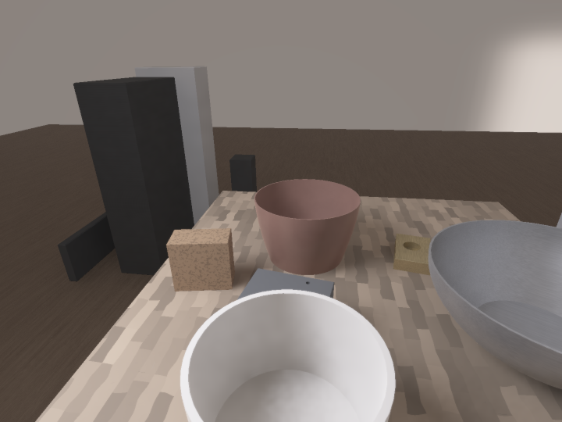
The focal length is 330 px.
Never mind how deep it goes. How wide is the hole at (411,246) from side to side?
approx. 25 mm
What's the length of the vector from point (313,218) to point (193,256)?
approx. 218 mm
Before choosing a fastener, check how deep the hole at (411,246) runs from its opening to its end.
approx. 9 mm
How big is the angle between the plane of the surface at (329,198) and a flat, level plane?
approx. 81°
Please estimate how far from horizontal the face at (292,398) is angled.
approx. 0°
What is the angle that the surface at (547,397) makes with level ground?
approx. 0°
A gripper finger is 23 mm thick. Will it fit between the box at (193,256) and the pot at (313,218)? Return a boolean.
true
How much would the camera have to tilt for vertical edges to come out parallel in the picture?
approx. 25°
